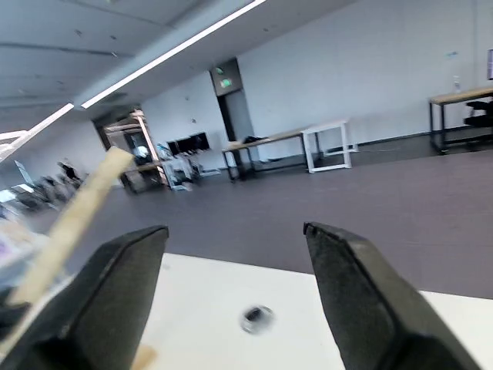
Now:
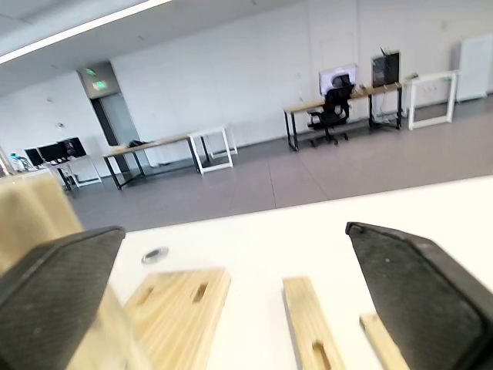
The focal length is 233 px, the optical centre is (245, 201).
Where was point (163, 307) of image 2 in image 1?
out of view
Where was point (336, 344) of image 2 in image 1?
out of view
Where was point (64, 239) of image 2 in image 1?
on the gripper
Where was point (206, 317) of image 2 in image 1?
out of view
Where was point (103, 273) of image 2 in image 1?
on the gripper
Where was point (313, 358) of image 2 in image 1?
out of view
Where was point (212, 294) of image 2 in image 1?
out of view
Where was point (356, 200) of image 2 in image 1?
out of view
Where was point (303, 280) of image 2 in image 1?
out of view
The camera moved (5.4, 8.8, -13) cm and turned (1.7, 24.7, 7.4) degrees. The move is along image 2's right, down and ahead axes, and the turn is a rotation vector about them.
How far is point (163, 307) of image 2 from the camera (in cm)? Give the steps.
Same point in image 1: out of view, so can't triangulate
Depth ≈ 32.6 cm
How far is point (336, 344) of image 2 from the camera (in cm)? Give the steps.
Same point in image 1: out of view, so can't triangulate
Depth ≈ 23.1 cm
